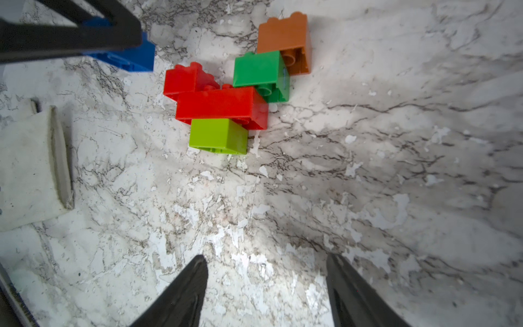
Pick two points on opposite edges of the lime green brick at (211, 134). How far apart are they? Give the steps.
Physical size: about 4.2 cm
Edge pixels: (190, 133), (247, 138)
Size in pixels = sqrt((247 - 190)^2 + (138 - 133)^2) = 57 px
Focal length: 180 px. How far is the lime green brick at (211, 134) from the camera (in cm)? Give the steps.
Distance = focal length * physical size / size in pixels = 180 * 4.2 / 57 = 13.3 cm
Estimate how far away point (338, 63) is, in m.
0.132
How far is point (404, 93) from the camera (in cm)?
11.6
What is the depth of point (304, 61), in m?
0.131
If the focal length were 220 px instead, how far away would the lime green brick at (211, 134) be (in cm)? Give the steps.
Distance = focal length * physical size / size in pixels = 220 * 4.2 / 57 = 16.2 cm
